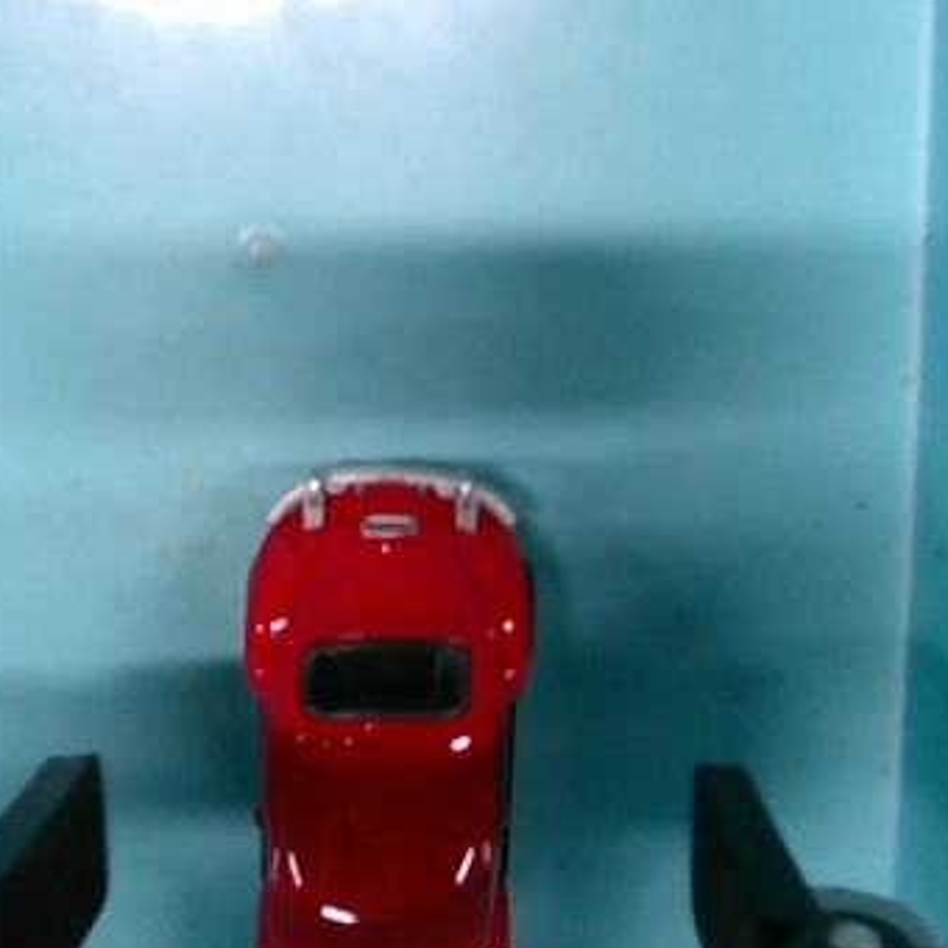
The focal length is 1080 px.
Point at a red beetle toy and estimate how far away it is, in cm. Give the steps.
Pixel: (388, 645)
Edges: (263, 765), (511, 765)
Size in the image = 511 - 263 = 248 px
True size ≈ 3.9 cm
Distance = focal length * true size / size in the image = 1080 * 3.9 / 248 = 17.0 cm
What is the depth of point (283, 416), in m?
0.183
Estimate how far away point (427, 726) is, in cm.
16.2
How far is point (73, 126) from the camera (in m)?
0.169
